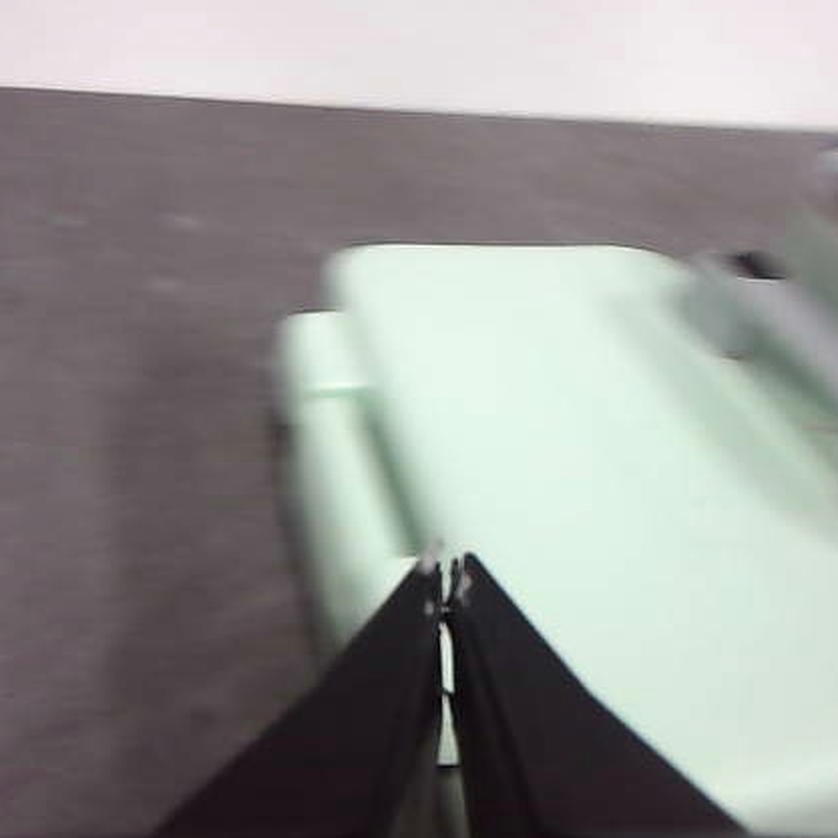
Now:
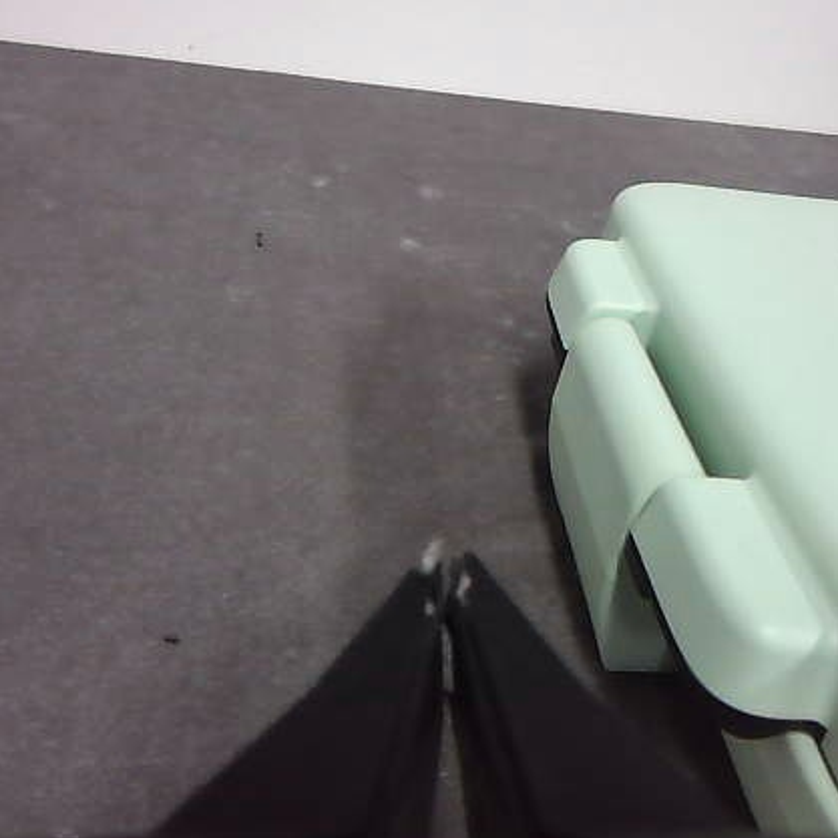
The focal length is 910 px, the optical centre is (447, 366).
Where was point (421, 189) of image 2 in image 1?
[173, 220]
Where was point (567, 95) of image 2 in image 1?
[321, 94]
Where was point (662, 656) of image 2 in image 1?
hidden
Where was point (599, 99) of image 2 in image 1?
[353, 97]
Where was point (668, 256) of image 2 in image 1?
[378, 331]
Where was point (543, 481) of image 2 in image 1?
[295, 526]
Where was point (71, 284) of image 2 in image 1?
out of view
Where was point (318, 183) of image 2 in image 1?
[66, 223]
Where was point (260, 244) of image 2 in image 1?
[9, 303]
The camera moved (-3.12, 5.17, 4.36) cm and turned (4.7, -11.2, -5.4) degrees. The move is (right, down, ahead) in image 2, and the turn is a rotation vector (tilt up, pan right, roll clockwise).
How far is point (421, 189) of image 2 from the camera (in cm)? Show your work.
Match in image 1: (173, 220)
Lens distortion: small
Without the rotation = (173, 220) rotated by (-4.7, 11.2, 5.4) degrees = (371, 284)
Parallax in y = 284 - 189 = 95 px
Pixels from centre = 284 - 366 = -82 px
Depth = (focal length × move down - pixels from centre × move ahead) / parallax = (910 × 5.17 - (-82) × 4.36) / 95 = (4704.7 - (-357.52)) / 95 = 5062.22 / 95 = 53.3 cm
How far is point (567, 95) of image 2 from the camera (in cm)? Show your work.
Match in image 1: (321, 94)
Lens distortion: small
Without the rotation = (321, 94) rotated by (-4.7, 11.2, 5.4) degrees = (522, 173)
Parallax in y = 173 - 95 = 78 px
Pixels from centre = 173 - 366 = -193 px
Depth = (focal length × move down - pixels from centre × move ahead) / parallax = (910 × 5.17 - (-193) × 4.36) / 78 = (4704.7 - (-841.48)) / 78 = 5546.18 / 78 = 71.1 cm
